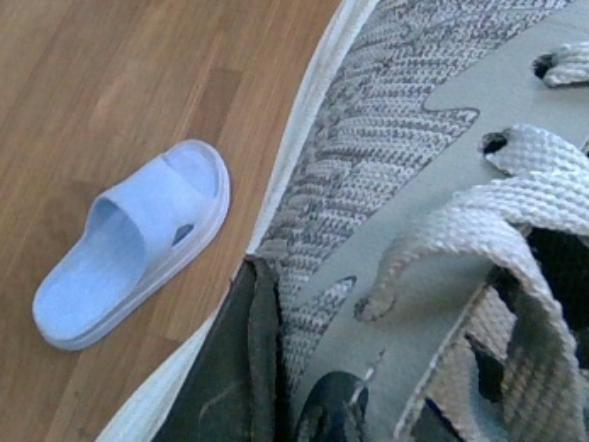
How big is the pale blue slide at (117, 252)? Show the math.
Physical span: about 22.6 cm
Edge pixels: (35, 323), (223, 161)
Apparent span = sqrt((223 - 35)^2 + (323 - 161)^2) = 248 px
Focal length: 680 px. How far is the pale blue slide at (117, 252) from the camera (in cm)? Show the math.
Distance = focal length * physical span / apparent span = 680 * 22.6 / 248 = 62.0 cm
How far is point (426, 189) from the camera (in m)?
0.082
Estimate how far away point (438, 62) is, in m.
0.100
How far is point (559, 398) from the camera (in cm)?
7.4
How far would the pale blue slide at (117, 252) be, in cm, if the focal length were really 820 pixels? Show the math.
Distance = focal length * physical span / apparent span = 820 * 22.6 / 248 = 74.7 cm
